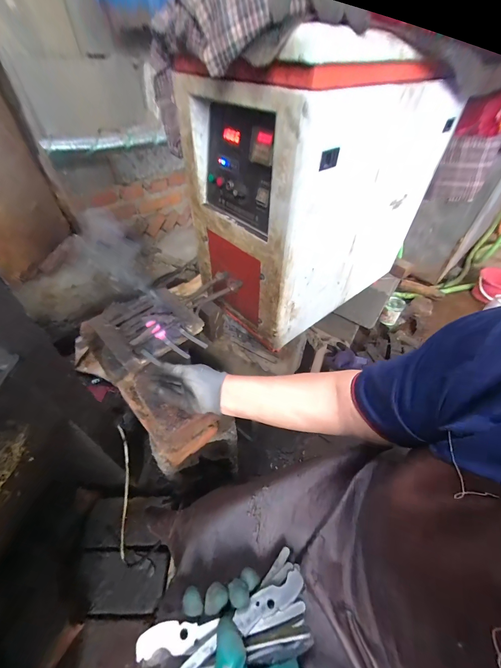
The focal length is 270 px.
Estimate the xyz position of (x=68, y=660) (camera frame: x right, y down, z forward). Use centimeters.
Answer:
(-37.5, 67.1, 55.4)

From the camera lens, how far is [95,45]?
2.888ft

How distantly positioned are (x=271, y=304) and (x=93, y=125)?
3.650ft

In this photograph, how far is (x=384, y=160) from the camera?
25.59 inches

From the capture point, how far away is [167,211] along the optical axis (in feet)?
4.415

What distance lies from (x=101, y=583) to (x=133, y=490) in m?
0.220

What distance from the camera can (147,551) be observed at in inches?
27.64

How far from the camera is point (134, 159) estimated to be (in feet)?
3.623

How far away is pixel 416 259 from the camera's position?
1457mm

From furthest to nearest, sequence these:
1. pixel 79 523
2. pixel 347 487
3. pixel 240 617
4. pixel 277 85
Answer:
pixel 79 523 > pixel 347 487 > pixel 277 85 > pixel 240 617

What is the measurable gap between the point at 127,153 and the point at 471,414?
1340 millimetres

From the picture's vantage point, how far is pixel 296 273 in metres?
0.536

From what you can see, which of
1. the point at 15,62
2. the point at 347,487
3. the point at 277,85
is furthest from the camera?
the point at 15,62

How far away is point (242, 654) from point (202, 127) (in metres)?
0.779

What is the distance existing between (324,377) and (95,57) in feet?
4.182

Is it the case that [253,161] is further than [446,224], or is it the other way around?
[446,224]

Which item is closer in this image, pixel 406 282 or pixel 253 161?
pixel 253 161

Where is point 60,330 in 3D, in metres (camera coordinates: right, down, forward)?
(-0.784, -0.016, 1.113)

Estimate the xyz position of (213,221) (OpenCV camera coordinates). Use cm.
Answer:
(-8.7, -26.2, 62.8)

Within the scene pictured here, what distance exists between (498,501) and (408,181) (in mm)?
849

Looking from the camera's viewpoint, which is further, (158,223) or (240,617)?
(158,223)

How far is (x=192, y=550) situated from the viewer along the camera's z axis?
13.99 inches

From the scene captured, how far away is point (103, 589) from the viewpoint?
2.115 feet
